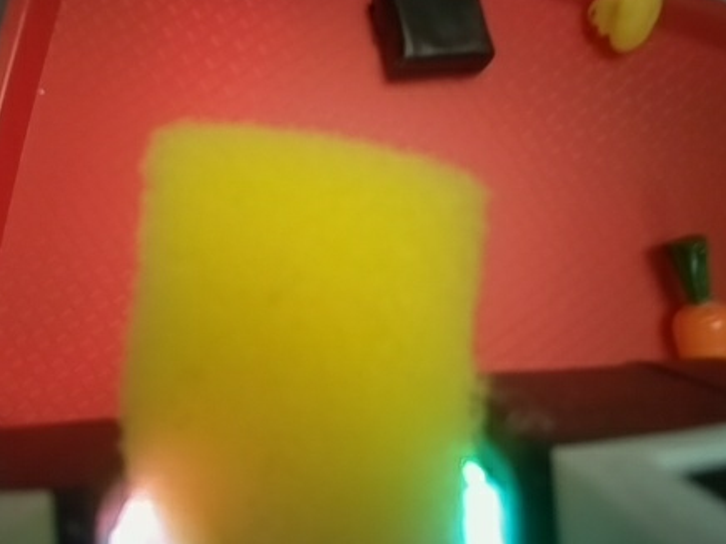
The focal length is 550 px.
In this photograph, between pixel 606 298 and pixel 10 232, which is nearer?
pixel 10 232

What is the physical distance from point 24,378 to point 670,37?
36.1 cm

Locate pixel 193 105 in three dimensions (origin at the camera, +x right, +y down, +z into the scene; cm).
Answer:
(-7.8, -7.8, 24.8)

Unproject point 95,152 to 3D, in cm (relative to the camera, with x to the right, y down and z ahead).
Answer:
(-12.2, -5.5, 24.0)

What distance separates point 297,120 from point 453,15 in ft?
0.28

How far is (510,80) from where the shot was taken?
0.893 ft

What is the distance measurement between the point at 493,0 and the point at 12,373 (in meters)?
0.29

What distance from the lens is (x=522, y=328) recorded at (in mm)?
268

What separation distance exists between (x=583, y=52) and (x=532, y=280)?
0.388 ft

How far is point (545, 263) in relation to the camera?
271 mm

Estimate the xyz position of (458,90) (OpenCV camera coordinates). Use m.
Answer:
(0.047, -0.088, 0.268)

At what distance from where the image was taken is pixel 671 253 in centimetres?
26.0

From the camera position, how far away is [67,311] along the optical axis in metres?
0.24

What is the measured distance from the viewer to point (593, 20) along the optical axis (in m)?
0.27

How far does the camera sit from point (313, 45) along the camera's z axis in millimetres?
258

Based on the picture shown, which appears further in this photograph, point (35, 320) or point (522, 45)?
point (522, 45)

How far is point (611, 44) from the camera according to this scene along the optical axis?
0.27m

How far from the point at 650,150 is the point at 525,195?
7.2 centimetres

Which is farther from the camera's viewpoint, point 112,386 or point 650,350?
point 650,350

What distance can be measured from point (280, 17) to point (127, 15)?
0.07 meters

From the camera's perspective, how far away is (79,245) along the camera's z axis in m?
0.24
